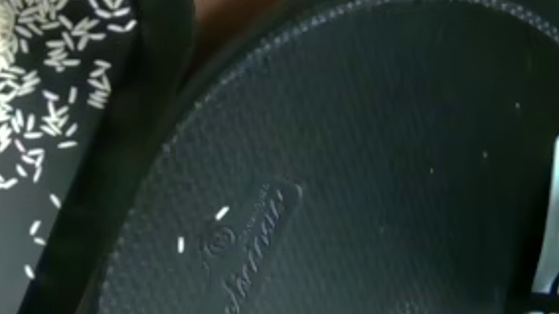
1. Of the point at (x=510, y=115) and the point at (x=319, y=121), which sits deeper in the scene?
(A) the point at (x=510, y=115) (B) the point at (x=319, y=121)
(A) the point at (x=510, y=115)
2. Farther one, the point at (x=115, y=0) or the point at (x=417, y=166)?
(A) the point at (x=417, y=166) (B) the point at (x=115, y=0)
(A) the point at (x=417, y=166)
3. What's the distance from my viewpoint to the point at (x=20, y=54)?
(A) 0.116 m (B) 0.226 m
(B) 0.226 m
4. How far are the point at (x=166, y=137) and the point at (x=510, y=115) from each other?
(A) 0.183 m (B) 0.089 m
(A) 0.183 m
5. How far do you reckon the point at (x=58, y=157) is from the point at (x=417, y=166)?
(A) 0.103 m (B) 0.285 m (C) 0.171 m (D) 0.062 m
(C) 0.171 m
